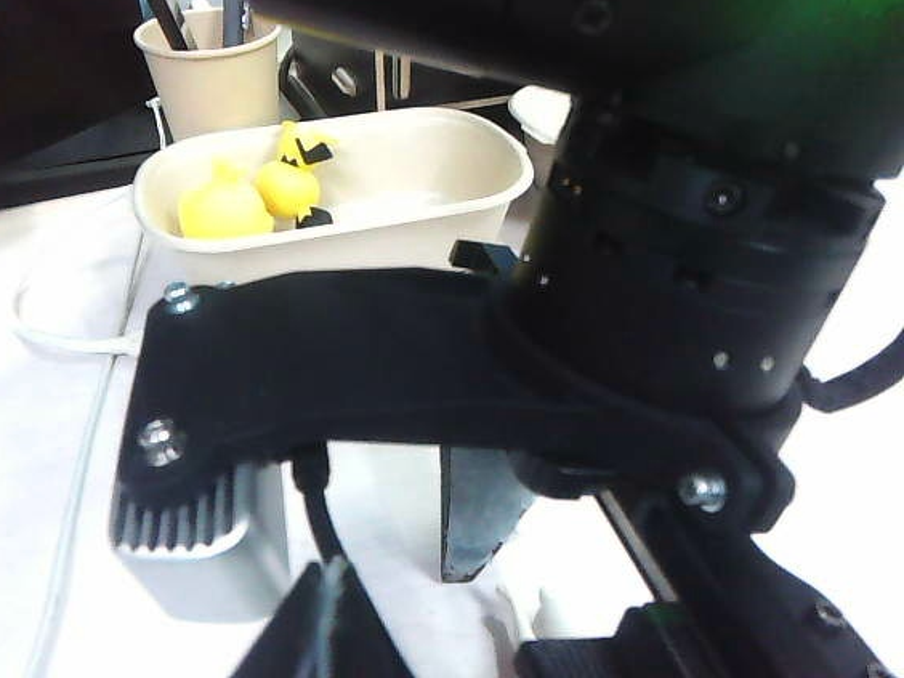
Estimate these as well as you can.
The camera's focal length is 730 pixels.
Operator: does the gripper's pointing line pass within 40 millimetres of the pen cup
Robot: no
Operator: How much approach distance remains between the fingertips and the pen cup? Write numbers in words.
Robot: three hundred three millimetres
